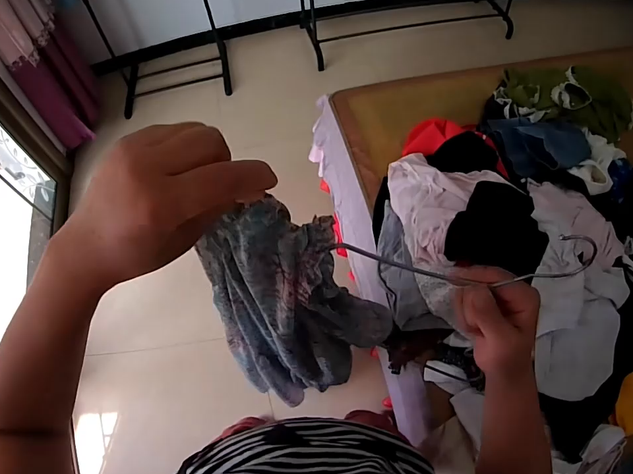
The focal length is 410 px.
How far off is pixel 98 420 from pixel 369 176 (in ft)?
4.242

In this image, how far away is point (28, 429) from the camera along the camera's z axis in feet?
0.782

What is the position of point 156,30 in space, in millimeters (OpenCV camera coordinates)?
(-800, -1030, 1737)

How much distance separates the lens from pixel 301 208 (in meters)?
1.361

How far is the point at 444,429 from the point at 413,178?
57.4cm

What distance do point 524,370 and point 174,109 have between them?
1820 millimetres

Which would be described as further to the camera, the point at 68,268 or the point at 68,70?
the point at 68,70

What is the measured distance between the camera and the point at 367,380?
139.2 centimetres

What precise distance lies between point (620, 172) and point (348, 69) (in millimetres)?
1379

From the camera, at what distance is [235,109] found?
5.687 feet

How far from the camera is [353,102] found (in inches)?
43.55

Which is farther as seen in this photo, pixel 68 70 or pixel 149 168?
pixel 68 70

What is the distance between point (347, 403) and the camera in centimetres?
134.4

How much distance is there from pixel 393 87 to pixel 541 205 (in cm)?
56.7

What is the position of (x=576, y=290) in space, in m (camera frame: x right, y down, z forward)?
(0.524, 0.125, 0.695)

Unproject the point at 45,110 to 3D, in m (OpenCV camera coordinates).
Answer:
(-1.084, -0.481, 1.308)

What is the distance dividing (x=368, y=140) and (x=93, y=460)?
146.6cm

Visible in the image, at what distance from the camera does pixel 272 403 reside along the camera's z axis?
1290 mm

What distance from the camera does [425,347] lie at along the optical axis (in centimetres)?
85.0

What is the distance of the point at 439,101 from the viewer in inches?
42.50
